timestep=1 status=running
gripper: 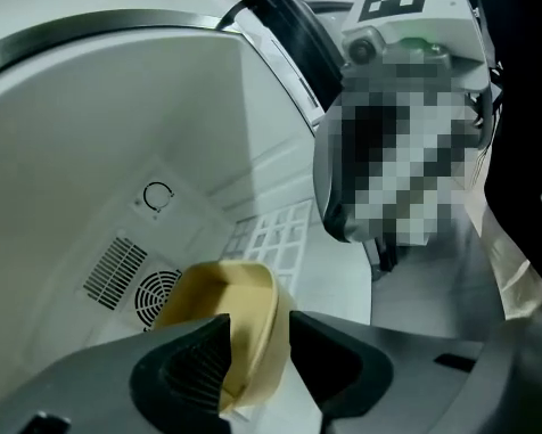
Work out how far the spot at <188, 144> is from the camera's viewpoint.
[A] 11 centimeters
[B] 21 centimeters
[B] 21 centimeters
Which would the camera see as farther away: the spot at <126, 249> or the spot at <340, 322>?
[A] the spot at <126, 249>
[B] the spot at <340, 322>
[A] the spot at <126, 249>
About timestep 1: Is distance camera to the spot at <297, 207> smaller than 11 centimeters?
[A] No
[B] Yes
[A] No
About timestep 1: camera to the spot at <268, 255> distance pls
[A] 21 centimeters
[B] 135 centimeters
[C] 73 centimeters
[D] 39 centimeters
[A] 21 centimeters
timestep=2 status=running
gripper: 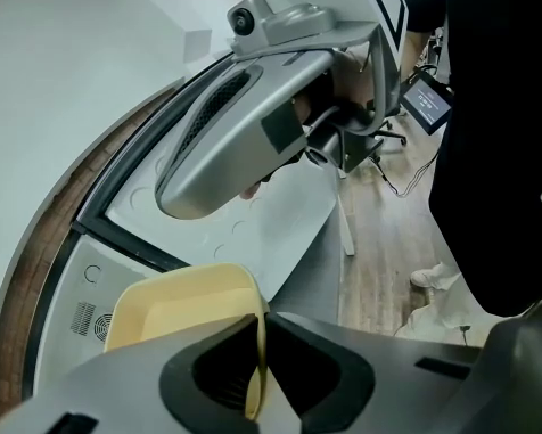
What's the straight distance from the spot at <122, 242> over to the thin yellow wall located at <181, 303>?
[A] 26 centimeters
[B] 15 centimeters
[B] 15 centimeters
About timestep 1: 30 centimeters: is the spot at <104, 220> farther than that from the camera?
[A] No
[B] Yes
[A] No
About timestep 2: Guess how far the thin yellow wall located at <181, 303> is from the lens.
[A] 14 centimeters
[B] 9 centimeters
[A] 14 centimeters
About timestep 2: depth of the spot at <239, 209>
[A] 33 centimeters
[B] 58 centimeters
[A] 33 centimeters
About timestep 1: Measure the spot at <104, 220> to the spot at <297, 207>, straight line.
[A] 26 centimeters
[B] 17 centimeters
[A] 26 centimeters
